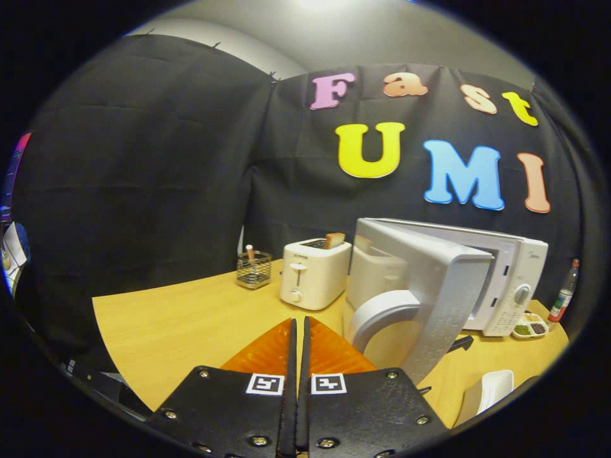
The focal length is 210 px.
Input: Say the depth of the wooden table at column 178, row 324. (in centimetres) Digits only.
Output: 32.4
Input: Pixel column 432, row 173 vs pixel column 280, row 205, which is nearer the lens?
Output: pixel column 432, row 173
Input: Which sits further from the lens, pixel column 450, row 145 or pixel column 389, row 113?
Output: pixel column 389, row 113
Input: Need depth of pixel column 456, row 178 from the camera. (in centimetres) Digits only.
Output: 63.6
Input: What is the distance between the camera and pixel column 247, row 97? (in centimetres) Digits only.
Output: 90.2
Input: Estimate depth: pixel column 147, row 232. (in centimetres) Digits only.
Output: 66.1
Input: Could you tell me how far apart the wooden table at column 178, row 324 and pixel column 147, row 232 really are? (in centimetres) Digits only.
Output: 54.2
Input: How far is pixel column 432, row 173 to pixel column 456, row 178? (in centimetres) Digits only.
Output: 10.2
